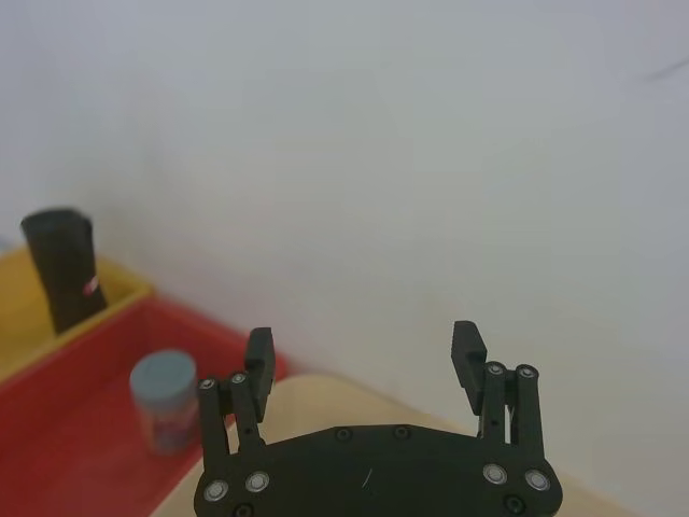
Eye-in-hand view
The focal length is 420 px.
How long is the slimmer black roll at 58,234 in actual size? Roughly is fine. -> Around 106mm, longest side.
For the yellow bin at 27,334 and the jar at 164,377, which is farther from the camera? -> The farther one is the yellow bin.
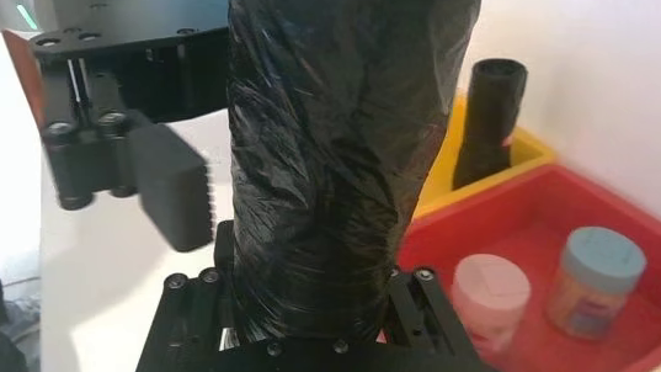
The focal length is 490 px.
How long is the jar at 602,264 in actual size? Roughly is fine. -> Around 89mm, longest side.
For the yellow bin at 531,153 and the jar at 602,264, which is farther from the camera? -> The farther one is the yellow bin.
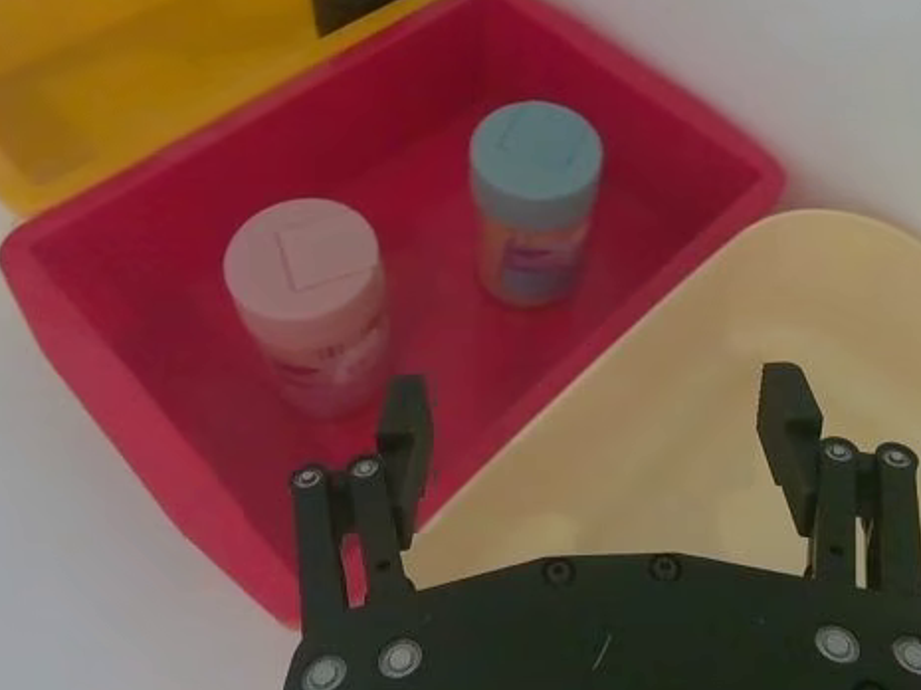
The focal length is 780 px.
For the jar at 535,149 and the yellow bin at 92,34, which is farther from the camera? -> The farther one is the yellow bin.
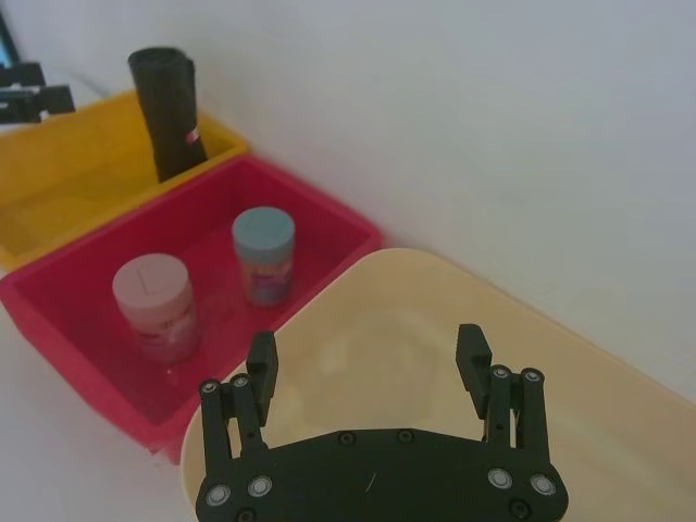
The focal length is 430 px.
For the slimmer black roll at 163,71 and the yellow bin at 78,169, which is farther from the camera? -> The farther one is the yellow bin.
